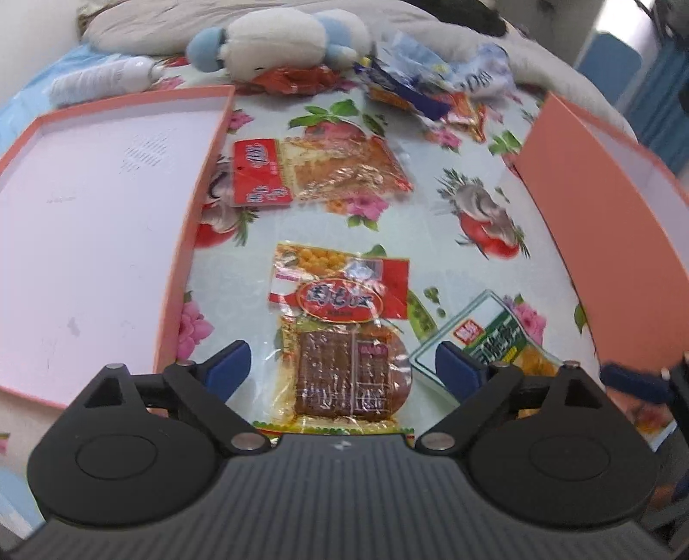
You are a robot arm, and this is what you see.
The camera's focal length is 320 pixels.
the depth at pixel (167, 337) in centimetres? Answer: 15.9
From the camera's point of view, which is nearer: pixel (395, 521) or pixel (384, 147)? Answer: pixel (395, 521)
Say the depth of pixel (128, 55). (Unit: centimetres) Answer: 42.8
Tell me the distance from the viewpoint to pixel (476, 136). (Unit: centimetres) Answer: 38.9
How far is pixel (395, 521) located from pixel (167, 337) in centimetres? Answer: 16.1
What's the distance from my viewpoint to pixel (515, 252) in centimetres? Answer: 27.8
